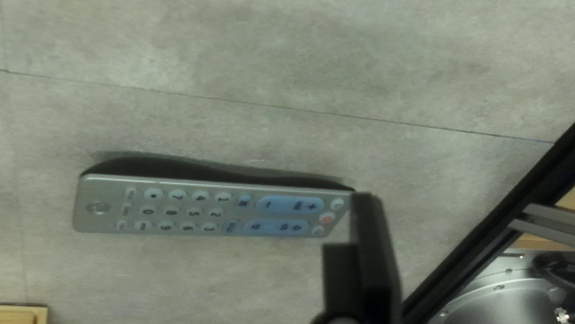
Query: Say which is more distant from the camera: the spot at (559, 159) or the spot at (245, 283).
Result: the spot at (245, 283)
Query: which one is more distant the spot at (66, 24) or the spot at (166, 110)
Result: the spot at (166, 110)
Query: From the camera's point of view, which is nearer: the spot at (161, 8) or the spot at (522, 164)?
Result: the spot at (161, 8)
Query: Depth estimate for the spot at (320, 15), please.
Result: approx. 0.267 meters
Query: What's the straight distance from the spot at (320, 15) over to the spot at (166, 110)?
Result: approx. 0.089 meters
Query: Length of the straight line joining the spot at (161, 8) and the spot at (66, 24)?
Result: approx. 0.039 meters
